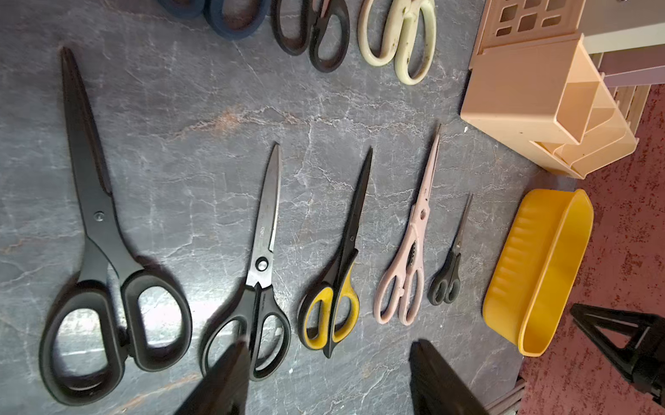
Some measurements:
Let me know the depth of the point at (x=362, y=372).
12.6 in.
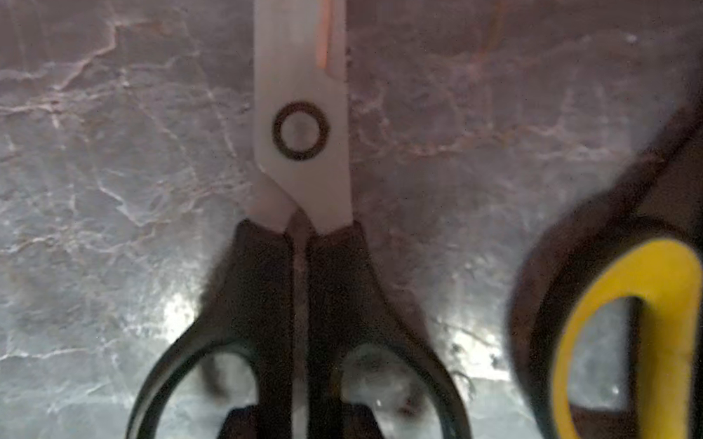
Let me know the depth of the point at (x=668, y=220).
4.0 in.
